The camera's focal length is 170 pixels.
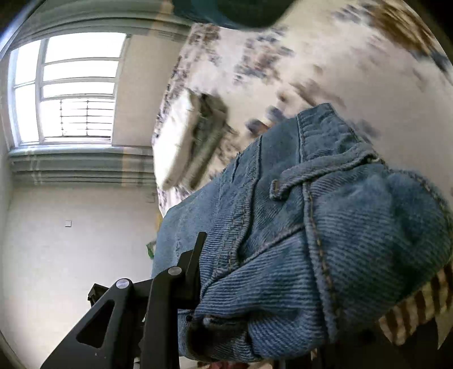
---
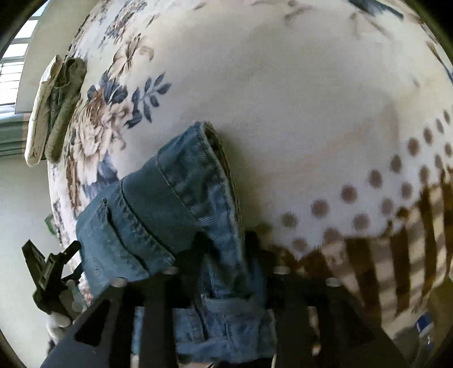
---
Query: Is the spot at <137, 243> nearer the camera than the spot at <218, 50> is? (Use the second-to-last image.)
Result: Nope.
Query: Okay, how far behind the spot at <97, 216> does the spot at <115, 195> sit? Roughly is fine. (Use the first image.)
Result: The distance from the camera to the spot at <115, 195> exceeds that to the spot at <97, 216> by 1 foot.
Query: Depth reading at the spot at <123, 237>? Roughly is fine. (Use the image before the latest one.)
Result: The distance between the lens and the spot at <123, 237> is 6 feet.
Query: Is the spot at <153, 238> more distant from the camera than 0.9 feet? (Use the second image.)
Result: Nope.
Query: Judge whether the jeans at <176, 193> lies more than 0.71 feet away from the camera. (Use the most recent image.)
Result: Nope.
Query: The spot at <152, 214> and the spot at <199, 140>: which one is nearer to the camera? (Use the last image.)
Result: Comparing how far the spot at <152, 214> and the spot at <199, 140> are from the camera, the nearer is the spot at <199, 140>.
